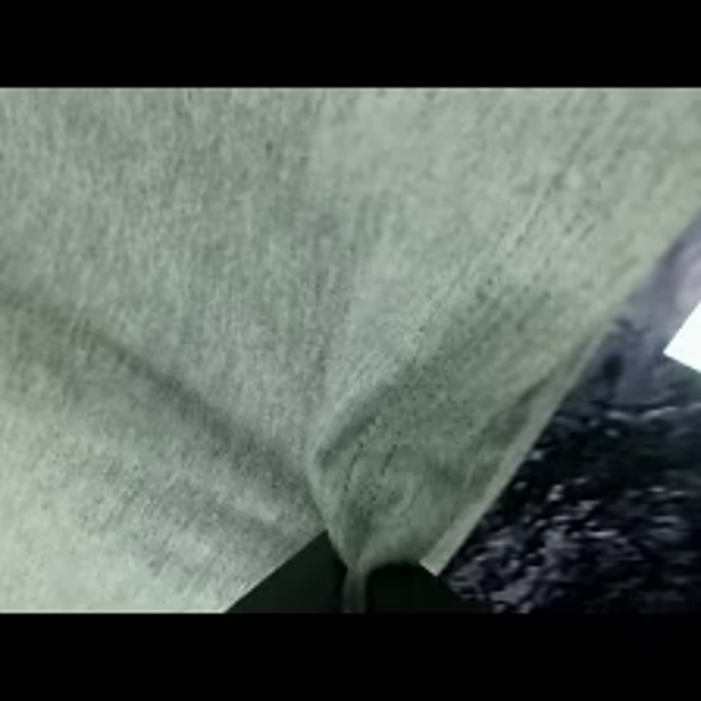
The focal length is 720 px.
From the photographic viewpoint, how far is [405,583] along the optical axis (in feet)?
0.49
